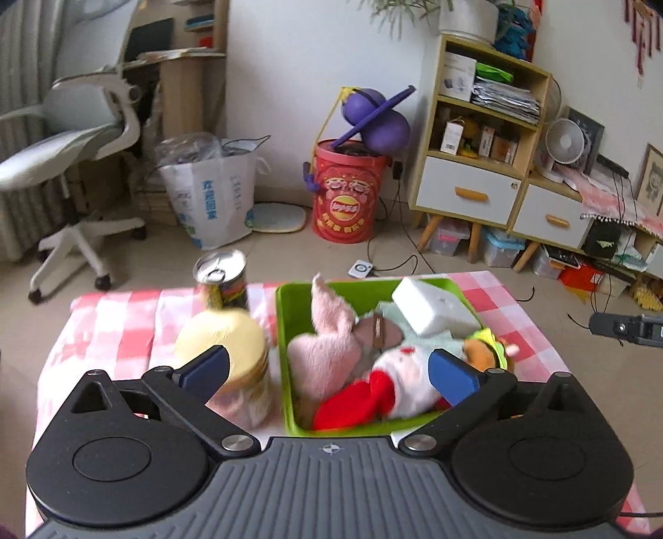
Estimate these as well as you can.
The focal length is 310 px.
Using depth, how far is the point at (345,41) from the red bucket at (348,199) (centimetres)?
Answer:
About 62.8 centimetres.
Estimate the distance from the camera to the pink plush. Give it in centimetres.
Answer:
About 28.5 centimetres.
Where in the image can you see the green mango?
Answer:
I can't spot any green mango.
